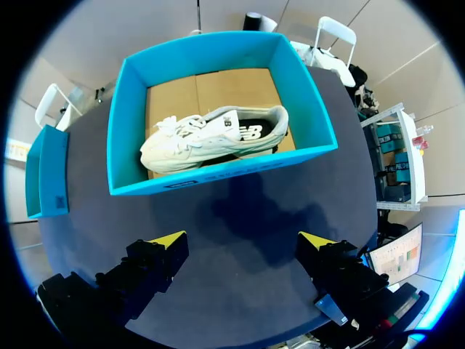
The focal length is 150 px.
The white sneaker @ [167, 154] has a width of 7.5 cm.
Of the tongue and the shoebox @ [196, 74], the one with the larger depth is the shoebox.
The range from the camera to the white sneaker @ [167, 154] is 24.1 cm.
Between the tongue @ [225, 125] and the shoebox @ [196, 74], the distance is 24.9 cm.
